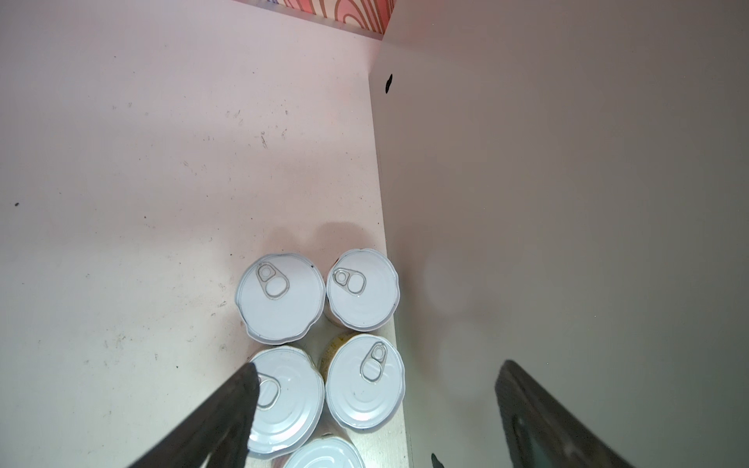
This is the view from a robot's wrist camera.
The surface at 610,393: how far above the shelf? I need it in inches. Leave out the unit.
8.8
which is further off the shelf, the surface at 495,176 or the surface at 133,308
surface at 495,176
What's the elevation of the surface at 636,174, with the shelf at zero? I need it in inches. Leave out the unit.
10.1
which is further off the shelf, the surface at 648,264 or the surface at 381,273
surface at 648,264
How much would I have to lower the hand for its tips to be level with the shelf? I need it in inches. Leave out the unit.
8.3
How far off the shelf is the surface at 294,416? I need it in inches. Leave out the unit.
2.4
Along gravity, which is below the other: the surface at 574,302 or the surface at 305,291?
surface at 305,291
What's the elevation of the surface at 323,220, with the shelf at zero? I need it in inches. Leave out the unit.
0.0
